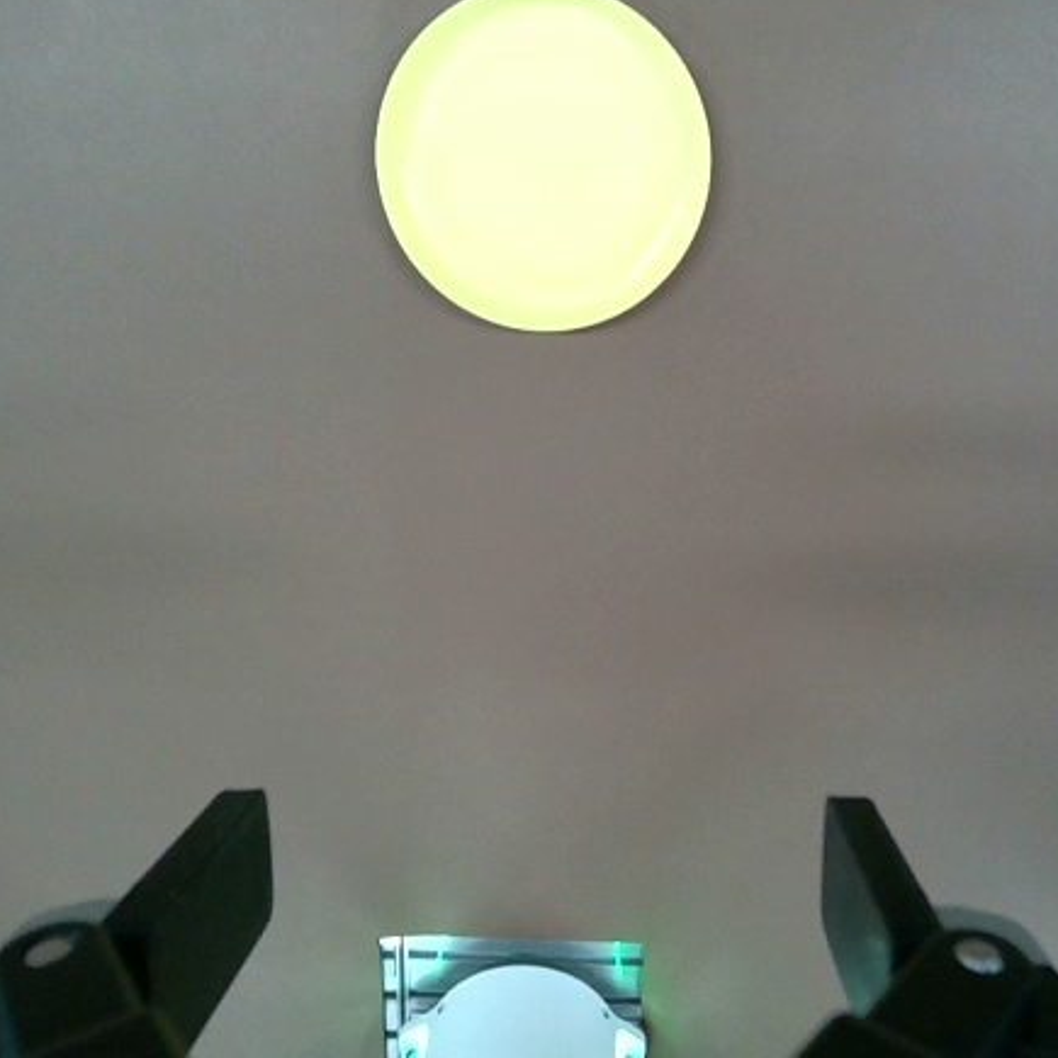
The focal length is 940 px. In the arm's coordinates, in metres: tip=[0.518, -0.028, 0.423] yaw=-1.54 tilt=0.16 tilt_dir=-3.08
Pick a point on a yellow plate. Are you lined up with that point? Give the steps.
Yellow plate: at (546, 132)
Going straight down, the gripper lands at: (590, 386)
Error right in the image ≈ -0.022 m
Error up in the image ≈ 0.146 m
Image right, in the arm's axes = (cos(yaw), sin(yaw)) = (cos(-1.54), sin(-1.54)) = (0.031, -1.000)
Image up, in the arm's axes = (-sin(yaw), cos(yaw)) = (1.000, 0.031)
Move = error right × image right + error up × image up = -0.022 × (0.031, -1.000) + 0.146 × (1.000, 0.031) = (0.145, 0.027) m
New position = tip + move = (0.518, -0.028) + (0.145, 0.027) = (0.663, -0.001) m
Length of the move = √(0.145² + 0.027²) = 0.147 m
Lined up (within 0.02 m)? 0.147 ≥ 0.02, so no
